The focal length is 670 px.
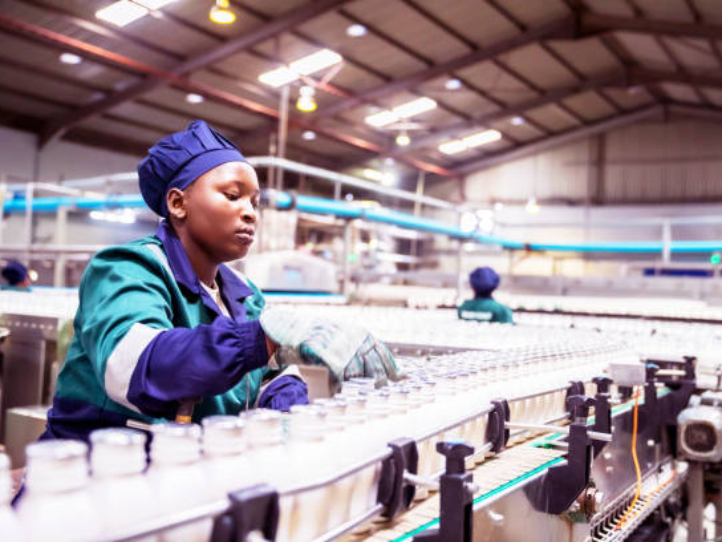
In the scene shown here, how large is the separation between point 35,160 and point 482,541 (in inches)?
502

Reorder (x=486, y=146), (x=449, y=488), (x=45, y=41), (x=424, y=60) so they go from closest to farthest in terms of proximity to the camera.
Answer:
1. (x=449, y=488)
2. (x=45, y=41)
3. (x=424, y=60)
4. (x=486, y=146)

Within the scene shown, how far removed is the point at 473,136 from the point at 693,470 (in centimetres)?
1281

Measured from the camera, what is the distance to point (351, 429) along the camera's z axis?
2.75 ft

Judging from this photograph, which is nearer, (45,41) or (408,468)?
(408,468)

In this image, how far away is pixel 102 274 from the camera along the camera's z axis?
1066 millimetres

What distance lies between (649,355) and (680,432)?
13.6 inches

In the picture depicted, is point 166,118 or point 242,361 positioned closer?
point 242,361

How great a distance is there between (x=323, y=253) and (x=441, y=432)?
7912mm

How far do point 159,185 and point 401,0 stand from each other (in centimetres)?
866

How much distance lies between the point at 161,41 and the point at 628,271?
7917 millimetres

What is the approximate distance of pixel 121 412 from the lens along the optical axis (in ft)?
3.70

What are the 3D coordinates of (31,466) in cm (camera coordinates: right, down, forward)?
(-27, 16, 55)

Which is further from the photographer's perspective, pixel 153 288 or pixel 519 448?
pixel 519 448

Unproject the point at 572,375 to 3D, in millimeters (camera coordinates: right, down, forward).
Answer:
(545, 268, 1713)

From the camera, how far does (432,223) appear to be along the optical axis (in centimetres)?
806

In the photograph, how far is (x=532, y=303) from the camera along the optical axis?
716 cm

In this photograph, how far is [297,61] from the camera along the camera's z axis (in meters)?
10.2

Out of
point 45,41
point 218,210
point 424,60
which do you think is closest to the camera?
point 218,210

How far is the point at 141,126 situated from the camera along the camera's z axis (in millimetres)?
12486

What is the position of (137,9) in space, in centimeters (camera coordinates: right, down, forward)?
(-270, -315, 806)

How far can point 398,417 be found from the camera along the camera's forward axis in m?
0.93

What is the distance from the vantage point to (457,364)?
4.69 feet
